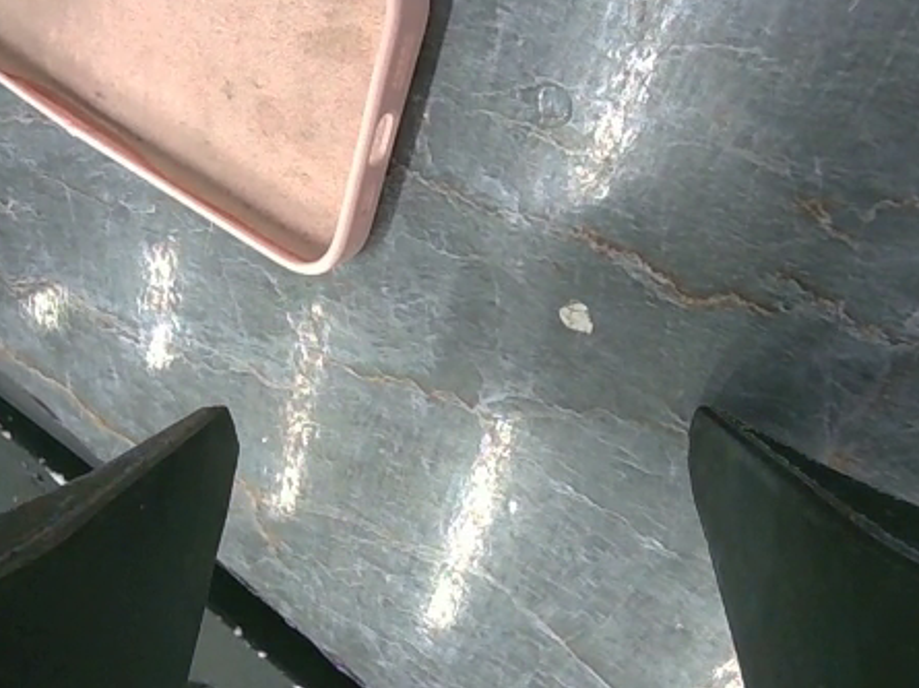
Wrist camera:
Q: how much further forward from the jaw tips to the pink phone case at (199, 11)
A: Around 9.1 centimetres to go.
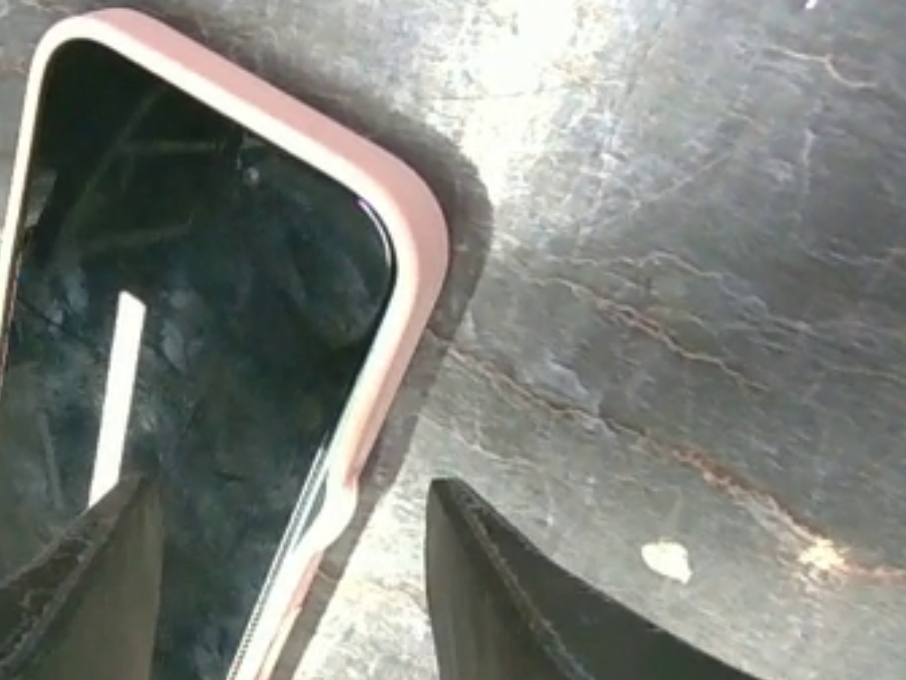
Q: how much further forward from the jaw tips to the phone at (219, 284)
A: Around 3.4 centimetres to go.
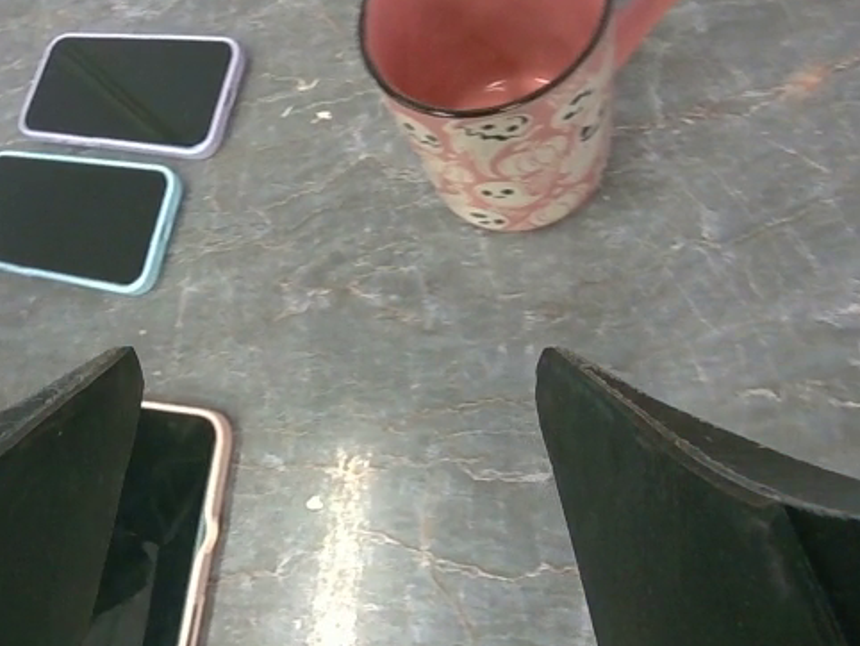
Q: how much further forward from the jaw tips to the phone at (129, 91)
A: Around 27.9 centimetres to go.
